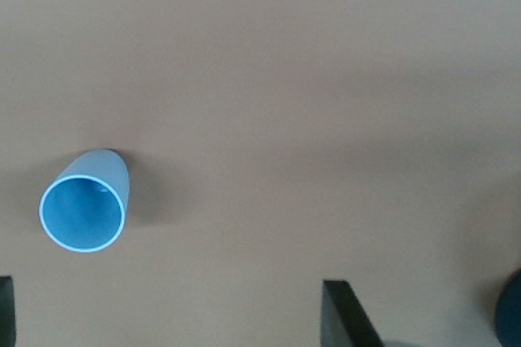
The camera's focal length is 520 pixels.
Query: What's the distance from my viewpoint to the cup located at (83, 208) in cm? Reply in plain English.
Result: 54.0 centimetres, roughly.
Query: Does aligning the hand with the cup located at (83, 208) involve moving right? True or false?
Result: False.
